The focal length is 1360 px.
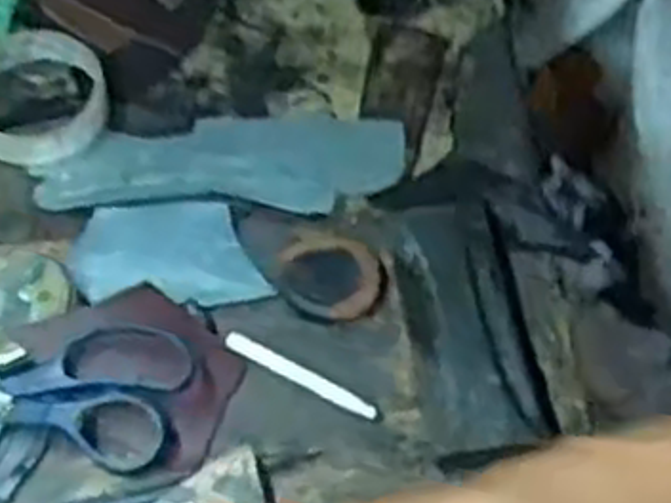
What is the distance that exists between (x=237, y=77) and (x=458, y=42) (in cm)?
13.7

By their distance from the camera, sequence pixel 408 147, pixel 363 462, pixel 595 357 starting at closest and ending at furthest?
pixel 363 462 → pixel 408 147 → pixel 595 357

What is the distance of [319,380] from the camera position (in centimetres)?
65.2

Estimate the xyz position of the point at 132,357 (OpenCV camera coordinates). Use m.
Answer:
(-0.098, 0.051, 0.650)

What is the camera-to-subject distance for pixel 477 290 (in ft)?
2.188

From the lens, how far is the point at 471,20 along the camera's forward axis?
857mm

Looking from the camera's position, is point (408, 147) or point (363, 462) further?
point (408, 147)

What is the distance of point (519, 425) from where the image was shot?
0.610m

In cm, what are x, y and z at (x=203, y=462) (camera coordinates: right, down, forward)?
(-6.2, 9.8, 63.1)

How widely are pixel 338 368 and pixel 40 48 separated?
0.309 metres

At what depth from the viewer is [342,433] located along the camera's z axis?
2.082 ft

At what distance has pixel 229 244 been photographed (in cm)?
72.1

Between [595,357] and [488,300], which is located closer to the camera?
[488,300]

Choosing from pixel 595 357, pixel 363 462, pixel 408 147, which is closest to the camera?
pixel 363 462

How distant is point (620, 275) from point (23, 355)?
55.1cm

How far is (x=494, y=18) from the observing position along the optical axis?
0.853 m

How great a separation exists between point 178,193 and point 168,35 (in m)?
0.149

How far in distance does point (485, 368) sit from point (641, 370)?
1.216 ft

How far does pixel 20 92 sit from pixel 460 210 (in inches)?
11.70

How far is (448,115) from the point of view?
0.797m

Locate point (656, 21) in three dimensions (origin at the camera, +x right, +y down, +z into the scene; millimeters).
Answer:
(230, -164, 986)

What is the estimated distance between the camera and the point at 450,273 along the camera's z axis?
0.676 m
